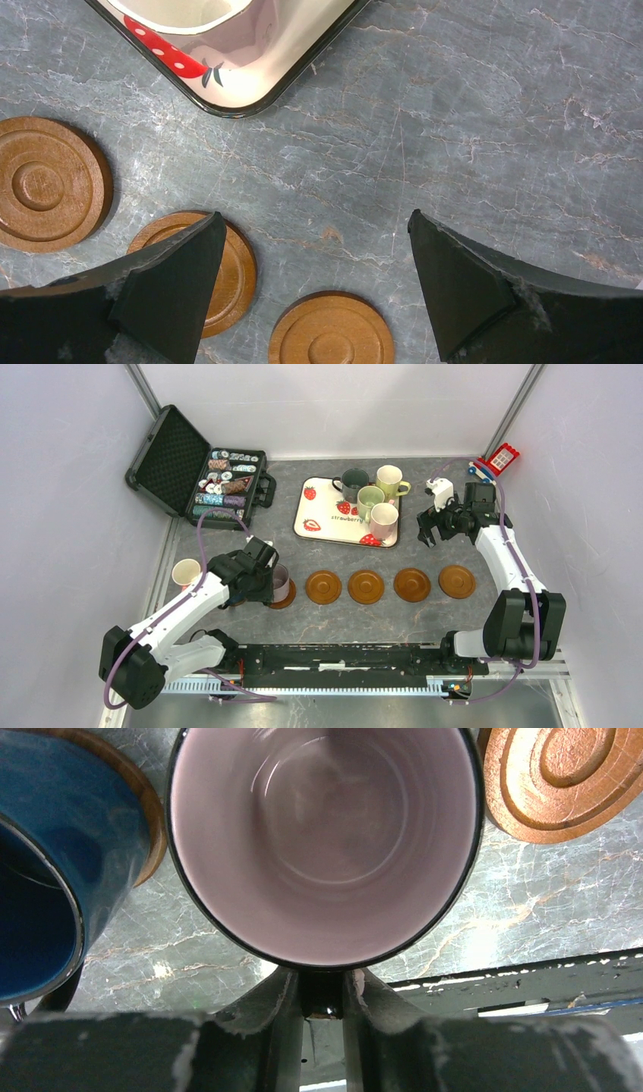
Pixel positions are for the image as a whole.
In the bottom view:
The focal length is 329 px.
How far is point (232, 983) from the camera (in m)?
0.249
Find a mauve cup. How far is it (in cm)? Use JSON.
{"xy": [325, 842], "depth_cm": 14.2}
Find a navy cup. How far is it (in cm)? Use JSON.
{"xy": [45, 887], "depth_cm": 17.4}
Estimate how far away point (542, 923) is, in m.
0.254
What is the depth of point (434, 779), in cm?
10.7
